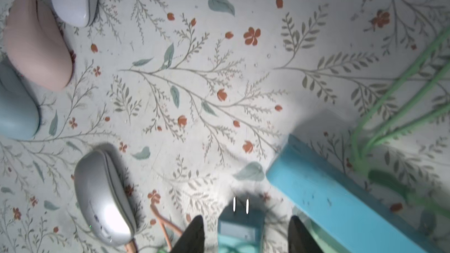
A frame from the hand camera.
For the silver wireless mouse versus the teal charger block @ 240,227, closer to the camera is the teal charger block.
The true length of the silver wireless mouse, not its pixel size, is 107 millimeters.
A gripper closing on the silver wireless mouse needs an opening of about 54 millimeters.
